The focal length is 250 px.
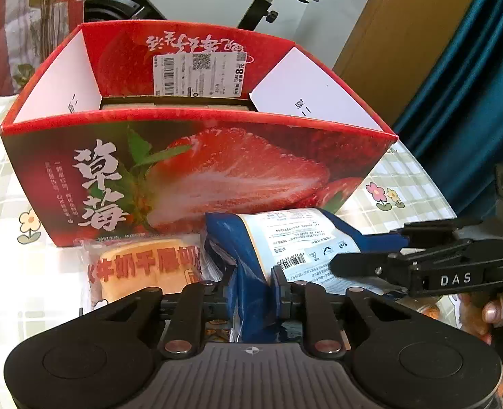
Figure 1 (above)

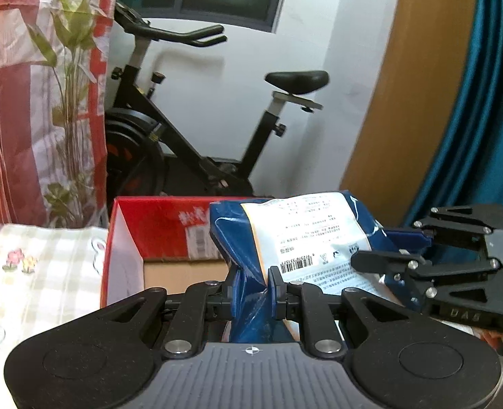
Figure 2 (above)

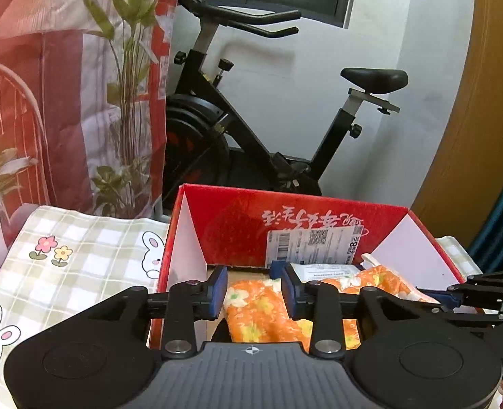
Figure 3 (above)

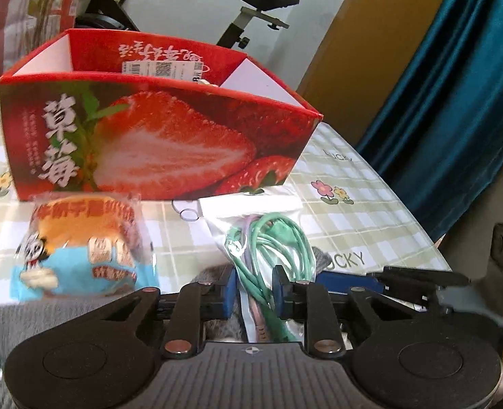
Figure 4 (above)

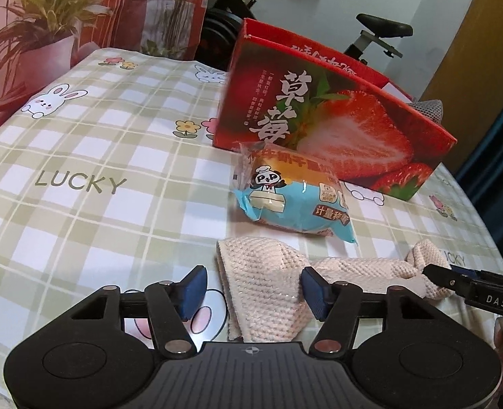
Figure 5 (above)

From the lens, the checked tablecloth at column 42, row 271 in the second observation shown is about 30.5 cm away.
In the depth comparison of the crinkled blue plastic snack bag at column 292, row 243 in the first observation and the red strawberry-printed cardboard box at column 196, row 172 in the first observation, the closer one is the red strawberry-printed cardboard box.
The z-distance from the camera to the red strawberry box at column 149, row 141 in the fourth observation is 19.9 cm.
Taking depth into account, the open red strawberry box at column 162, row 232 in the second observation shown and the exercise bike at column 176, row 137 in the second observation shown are 70.9 cm apart.
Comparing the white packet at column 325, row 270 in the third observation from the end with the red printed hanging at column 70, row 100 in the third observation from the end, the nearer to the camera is the white packet.
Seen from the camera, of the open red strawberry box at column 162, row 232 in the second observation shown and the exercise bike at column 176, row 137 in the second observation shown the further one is the exercise bike.
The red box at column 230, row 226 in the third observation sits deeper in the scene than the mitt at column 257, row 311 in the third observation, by 8.6 cm.
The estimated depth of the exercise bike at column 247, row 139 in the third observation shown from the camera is 95.0 cm.
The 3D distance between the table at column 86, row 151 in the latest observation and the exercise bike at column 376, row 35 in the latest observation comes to 112.5 cm.
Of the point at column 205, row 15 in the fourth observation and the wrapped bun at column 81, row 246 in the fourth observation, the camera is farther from the point at column 205, row 15 in the fourth observation.
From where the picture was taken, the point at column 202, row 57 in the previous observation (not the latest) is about 35.7 cm away.
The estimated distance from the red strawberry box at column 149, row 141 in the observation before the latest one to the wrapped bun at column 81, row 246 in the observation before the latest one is 10.4 cm.
